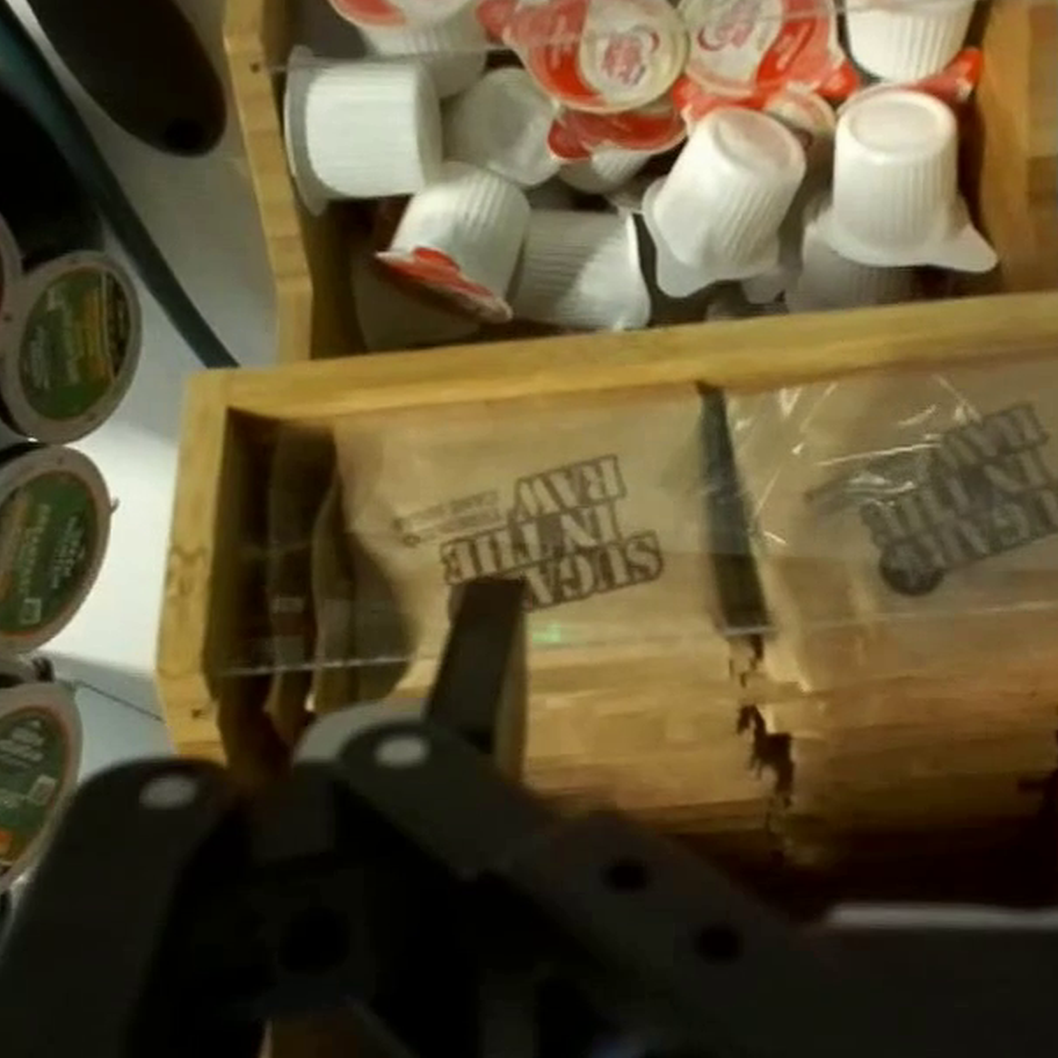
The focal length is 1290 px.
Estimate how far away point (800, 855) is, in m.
0.30
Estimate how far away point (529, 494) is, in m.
0.21
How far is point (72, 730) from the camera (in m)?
0.29
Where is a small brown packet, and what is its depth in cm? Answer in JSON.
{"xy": [963, 515], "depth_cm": 20.8}
